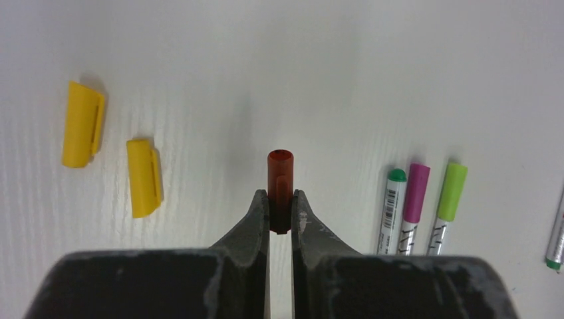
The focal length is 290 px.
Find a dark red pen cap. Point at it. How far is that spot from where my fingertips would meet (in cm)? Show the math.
Where the fingertips would meet: pixel (282, 196), depth: about 14.9 cm
Dark red pen cap: pixel (280, 169), depth: about 11.8 cm
Ahead = object depth - fingertip depth = 11.8 - 14.9 = -3.1 cm
Right of the fingertips: about -0.1 cm
Down from the fingertips: about -1.5 cm
Straight-line distance = sqrt(ahead^2 + right^2 + down^2) = sqrt((-3.1)^2 + (-0.1)^2 + (-1.5)^2) = 3.4 cm
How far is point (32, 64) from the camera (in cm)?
13.7
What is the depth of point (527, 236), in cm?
24.0
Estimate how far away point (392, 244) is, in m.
0.20
